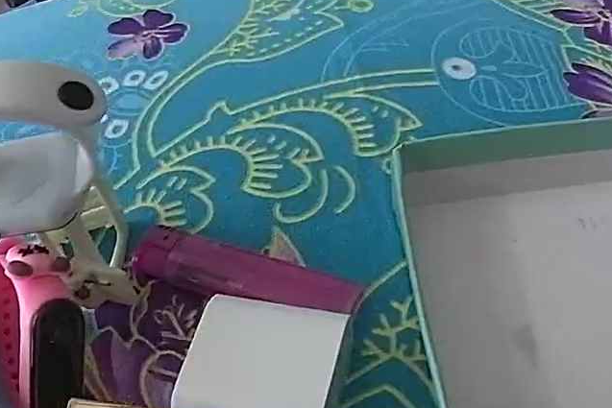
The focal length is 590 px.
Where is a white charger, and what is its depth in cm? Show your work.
Position in the image: (263, 361)
Edges: (189, 350), (343, 375)
Size in pixels = sqrt((343 - 189)**2 + (375 - 350)**2) = 156 px
Real size ~ 4.4 cm
Depth = focal length * real size / size in pixels = 590 * 4.4 / 156 = 16.6 cm
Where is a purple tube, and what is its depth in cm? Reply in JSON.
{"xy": [205, 265], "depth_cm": 20.1}
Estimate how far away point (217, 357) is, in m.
0.163
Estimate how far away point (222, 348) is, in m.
0.164
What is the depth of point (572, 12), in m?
0.256
